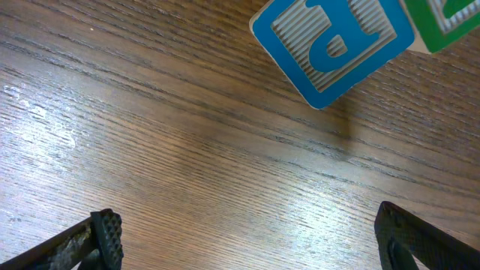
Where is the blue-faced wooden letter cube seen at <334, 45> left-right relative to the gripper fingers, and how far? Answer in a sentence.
Seen from the wrist camera, the blue-faced wooden letter cube seen at <334, 45> is offset from the fingertips by 2.4 cm right.
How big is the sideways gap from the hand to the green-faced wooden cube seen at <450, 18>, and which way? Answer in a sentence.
The left/right gap between the gripper fingers and the green-faced wooden cube seen at <450, 18> measures 5.0 cm right.
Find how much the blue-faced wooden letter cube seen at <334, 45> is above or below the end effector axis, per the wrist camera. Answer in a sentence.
The gripper's vertical error to the blue-faced wooden letter cube seen at <334, 45>, expressed in its own frame, is 6.6 cm up.
